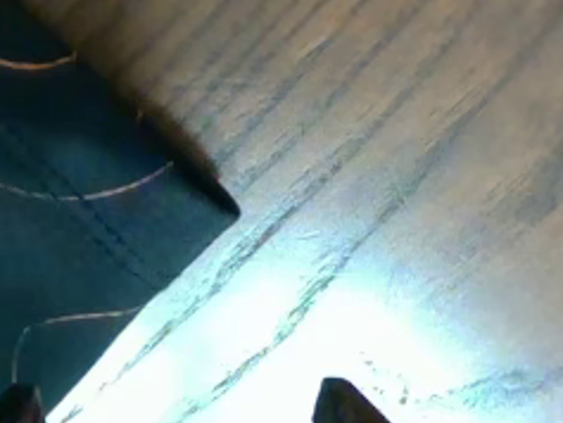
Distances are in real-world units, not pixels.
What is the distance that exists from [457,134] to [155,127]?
0.189 feet

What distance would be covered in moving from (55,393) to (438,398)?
0.261ft

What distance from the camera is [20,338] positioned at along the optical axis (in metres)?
0.142

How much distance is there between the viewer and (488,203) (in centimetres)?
15.8

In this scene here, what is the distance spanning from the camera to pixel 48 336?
0.470 ft

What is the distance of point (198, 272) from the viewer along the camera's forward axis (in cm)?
14.8

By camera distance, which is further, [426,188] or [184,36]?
[426,188]

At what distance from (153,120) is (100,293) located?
0.113ft

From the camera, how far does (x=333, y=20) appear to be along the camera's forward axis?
139 mm

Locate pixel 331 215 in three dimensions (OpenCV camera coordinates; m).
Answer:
(0.009, 0.000, 0.151)

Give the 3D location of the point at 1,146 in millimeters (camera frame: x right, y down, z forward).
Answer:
(-49, -11, 129)

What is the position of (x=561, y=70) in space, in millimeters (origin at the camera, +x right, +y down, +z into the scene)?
(52, -27, 153)

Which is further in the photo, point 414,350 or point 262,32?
point 414,350

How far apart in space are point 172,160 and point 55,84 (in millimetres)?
25

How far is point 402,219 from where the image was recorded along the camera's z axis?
155 millimetres

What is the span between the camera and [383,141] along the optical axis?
149 mm

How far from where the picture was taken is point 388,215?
0.154m

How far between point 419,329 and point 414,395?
0.015m

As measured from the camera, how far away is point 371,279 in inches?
6.21

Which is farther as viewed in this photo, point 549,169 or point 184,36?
point 549,169
